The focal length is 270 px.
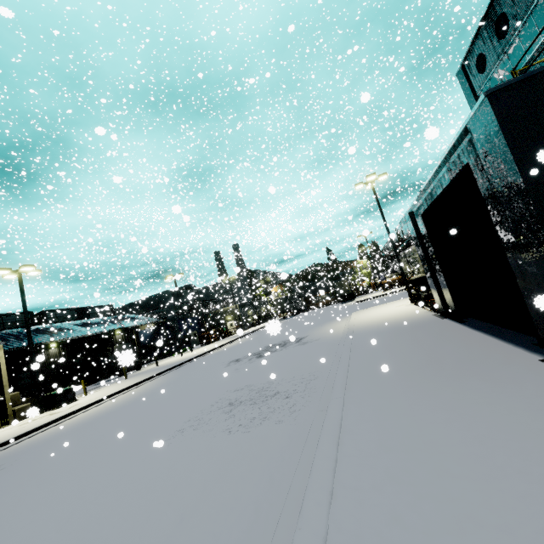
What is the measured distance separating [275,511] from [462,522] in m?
2.29

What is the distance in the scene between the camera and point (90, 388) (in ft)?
86.1

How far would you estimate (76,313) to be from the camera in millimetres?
40438

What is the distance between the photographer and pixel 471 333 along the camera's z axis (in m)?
8.32

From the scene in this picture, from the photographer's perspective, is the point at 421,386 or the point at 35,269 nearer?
the point at 421,386

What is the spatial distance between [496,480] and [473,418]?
1.34 metres

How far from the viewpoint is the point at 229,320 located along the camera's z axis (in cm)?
4972

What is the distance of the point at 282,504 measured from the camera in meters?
3.80

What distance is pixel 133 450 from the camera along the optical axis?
24.6ft

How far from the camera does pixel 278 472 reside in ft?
15.0

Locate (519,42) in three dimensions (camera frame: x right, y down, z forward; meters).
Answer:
(12.80, -11.88, 14.05)

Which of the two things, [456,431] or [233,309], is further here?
[233,309]

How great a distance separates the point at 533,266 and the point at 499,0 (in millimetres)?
18479

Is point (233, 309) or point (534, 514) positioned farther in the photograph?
point (233, 309)

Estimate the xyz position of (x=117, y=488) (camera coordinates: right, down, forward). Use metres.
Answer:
(-3.19, 4.48, 5.63)

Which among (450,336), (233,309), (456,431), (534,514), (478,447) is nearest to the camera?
(534,514)

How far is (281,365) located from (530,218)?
1060 cm

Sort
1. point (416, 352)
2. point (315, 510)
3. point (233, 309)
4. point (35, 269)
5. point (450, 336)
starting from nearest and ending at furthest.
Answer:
point (315, 510)
point (416, 352)
point (450, 336)
point (35, 269)
point (233, 309)

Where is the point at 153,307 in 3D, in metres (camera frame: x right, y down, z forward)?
(-19.75, 5.88, 45.31)

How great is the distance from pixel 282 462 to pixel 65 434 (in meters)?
11.6

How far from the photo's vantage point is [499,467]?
3.03 metres

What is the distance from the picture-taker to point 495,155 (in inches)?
195

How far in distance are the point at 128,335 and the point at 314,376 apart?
141 ft
